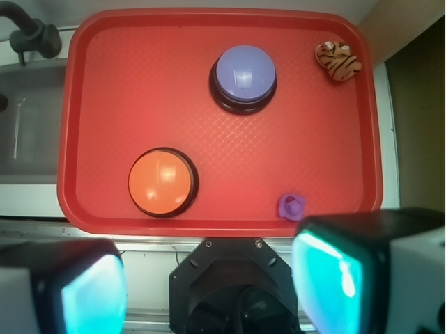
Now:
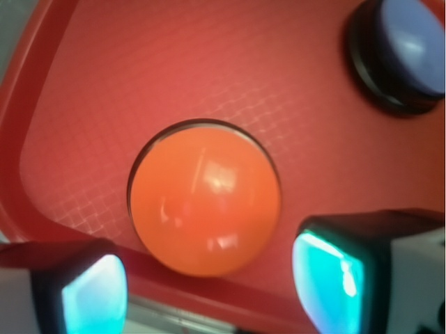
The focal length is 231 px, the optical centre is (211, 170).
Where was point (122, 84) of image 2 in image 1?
[113, 147]
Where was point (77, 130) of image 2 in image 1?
[99, 174]
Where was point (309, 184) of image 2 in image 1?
[213, 161]
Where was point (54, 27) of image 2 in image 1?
[72, 131]
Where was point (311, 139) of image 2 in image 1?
[207, 140]
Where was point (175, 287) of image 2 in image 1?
[164, 226]
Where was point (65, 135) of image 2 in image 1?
[95, 178]
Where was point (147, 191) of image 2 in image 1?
[136, 185]
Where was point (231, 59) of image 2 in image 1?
[158, 118]
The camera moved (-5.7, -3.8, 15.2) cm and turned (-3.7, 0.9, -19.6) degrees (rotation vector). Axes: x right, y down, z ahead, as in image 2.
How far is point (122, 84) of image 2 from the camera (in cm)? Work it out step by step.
Match in image 1: (113, 147)
Lens distortion: small
With the camera's turn undone = (113, 147) rotated by (3.7, -0.9, 19.6) degrees = (124, 99)
Parallax in y = 99 - 84 = 15 px
Pixels from centre = 99 - 170 = -71 px
Depth = (focal length · move down - pixels from centre · move ahead) / parallax = (231 · (-3.8) - (-71) · 15.2) / 15 = (-877.8 - (-1079.2)) / 15 = 201.4 / 15 = 13.4 cm
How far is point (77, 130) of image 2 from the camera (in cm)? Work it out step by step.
Match in image 1: (99, 174)
Lens distortion: too large to triangulate
Depth ≈ 13.8 cm
